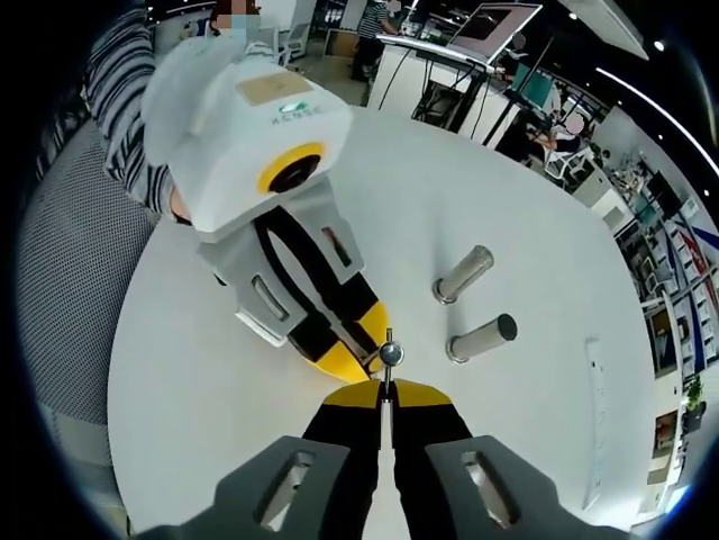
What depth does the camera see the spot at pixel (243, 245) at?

104 mm.

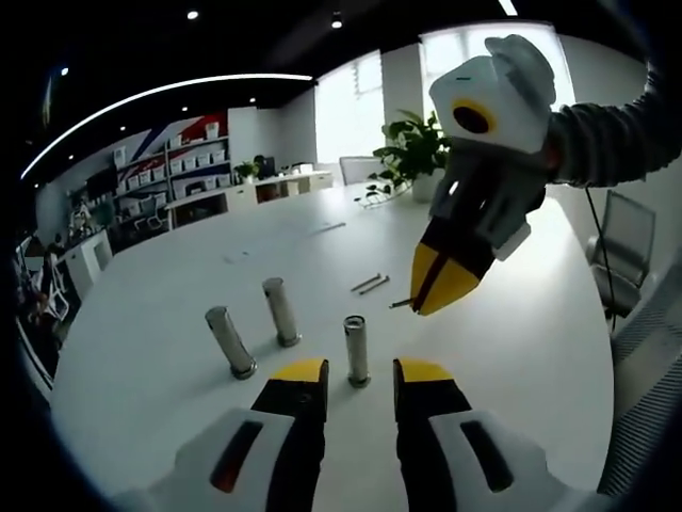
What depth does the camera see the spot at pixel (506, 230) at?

117 mm.

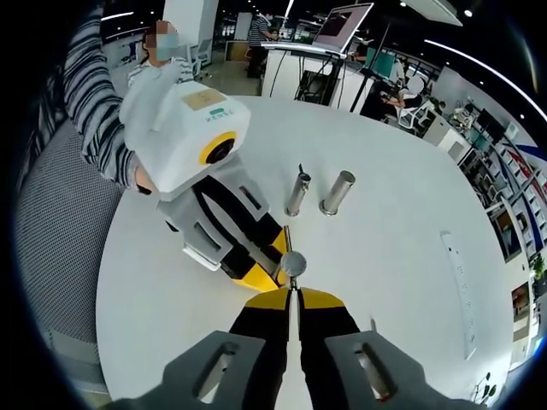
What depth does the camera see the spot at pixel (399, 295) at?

185 mm.

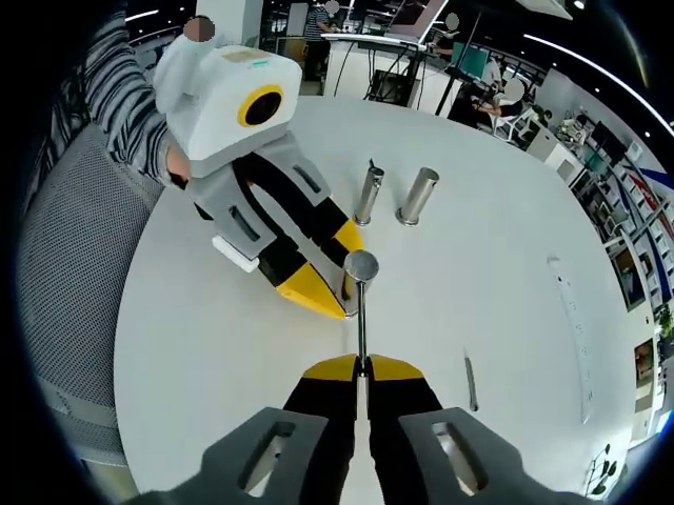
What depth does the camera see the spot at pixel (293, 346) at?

153 mm.

